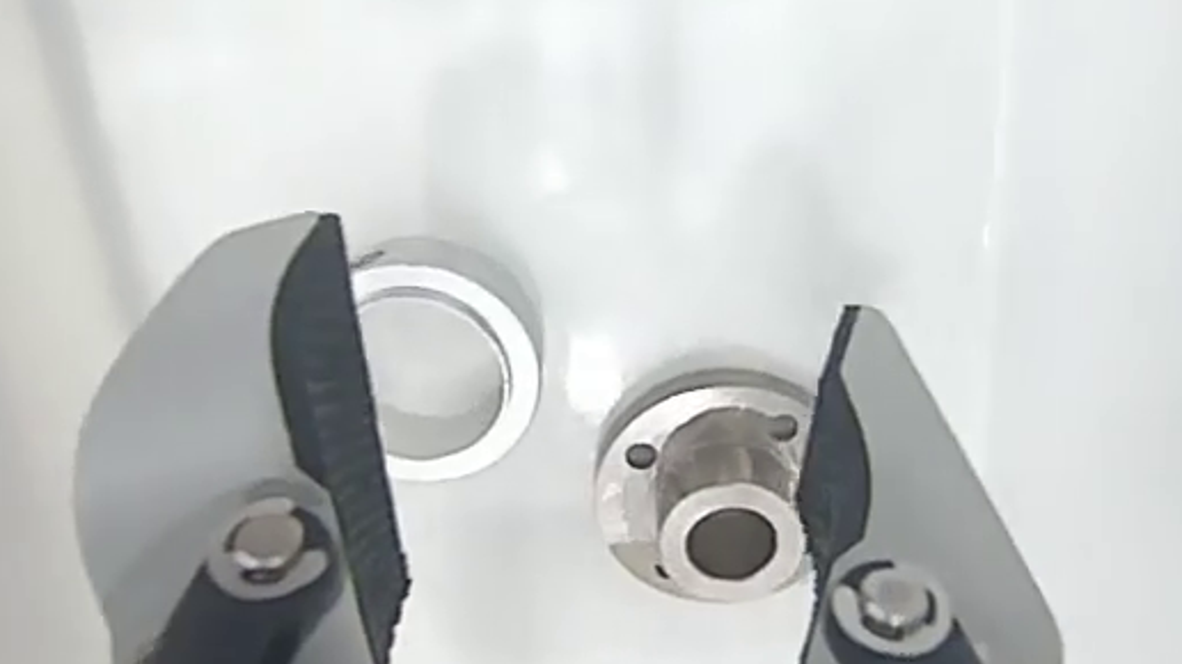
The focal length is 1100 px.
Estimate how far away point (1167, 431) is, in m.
0.231
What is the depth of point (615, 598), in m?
0.257
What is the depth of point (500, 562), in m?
0.253
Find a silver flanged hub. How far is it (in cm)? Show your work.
Position in the image: (702, 461)
Opposite edges: (698, 598), (705, 376)
Apparent span = √((705 - 698)² + (598 - 376)²) = 222 px
Physical span ≈ 4.6 cm
Depth = focal length × physical span / apparent span = 1100 × 4.6 / 222 = 22.8 cm
